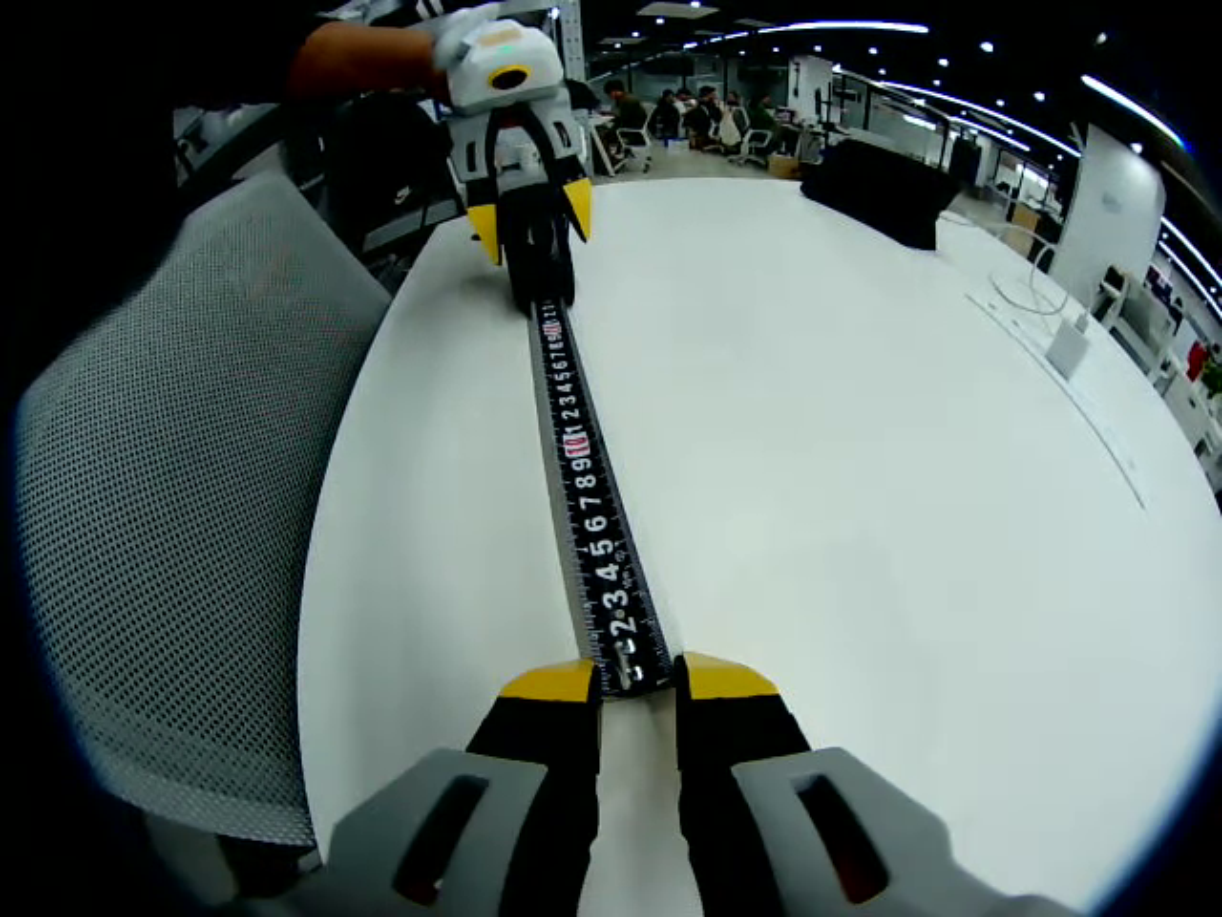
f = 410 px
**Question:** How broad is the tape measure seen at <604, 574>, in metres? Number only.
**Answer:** 0.026

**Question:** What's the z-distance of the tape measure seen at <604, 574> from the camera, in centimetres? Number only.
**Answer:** 13.6

